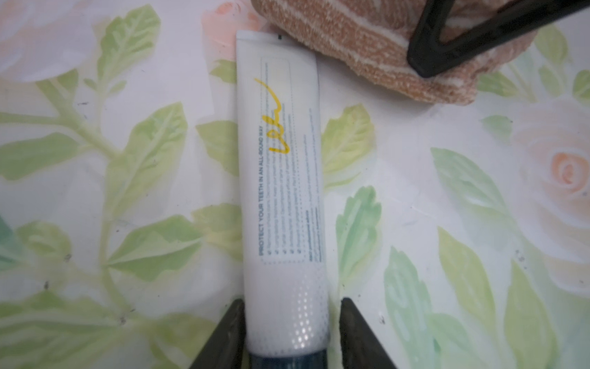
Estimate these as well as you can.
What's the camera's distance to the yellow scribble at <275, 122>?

Around 11.0 cm.

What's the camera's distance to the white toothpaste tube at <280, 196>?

Around 9.7 cm.

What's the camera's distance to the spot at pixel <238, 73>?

Around 12.1 cm.

